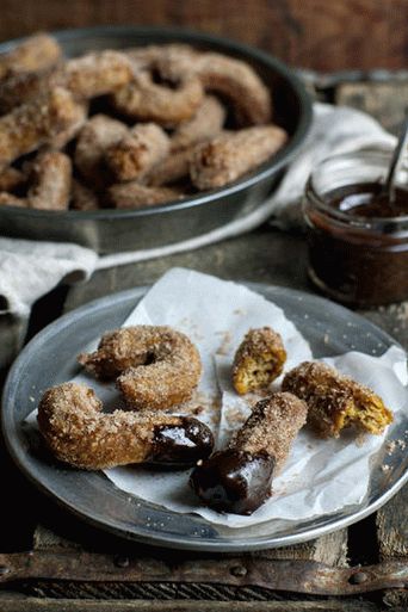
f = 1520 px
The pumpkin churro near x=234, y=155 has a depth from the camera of 37.8 inches.
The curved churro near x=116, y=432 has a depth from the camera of 29.4 inches.
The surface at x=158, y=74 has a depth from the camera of 41.8 inches.
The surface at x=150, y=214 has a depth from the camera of 36.4 inches.
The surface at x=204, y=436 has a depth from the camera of 29.6 inches.
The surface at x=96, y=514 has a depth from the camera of 28.7 inches.
